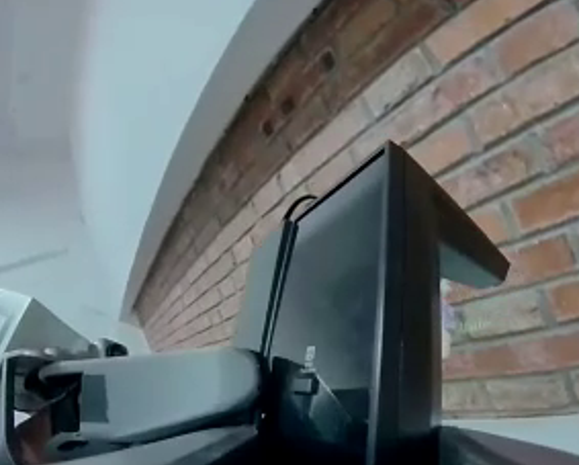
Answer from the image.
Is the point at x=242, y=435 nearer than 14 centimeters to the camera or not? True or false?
True.

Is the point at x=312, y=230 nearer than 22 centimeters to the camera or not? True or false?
True.

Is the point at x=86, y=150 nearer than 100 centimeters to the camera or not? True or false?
False.

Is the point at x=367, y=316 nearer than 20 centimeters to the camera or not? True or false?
True.

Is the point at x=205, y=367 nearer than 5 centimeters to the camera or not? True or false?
False.

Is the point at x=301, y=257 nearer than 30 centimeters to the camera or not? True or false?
True.

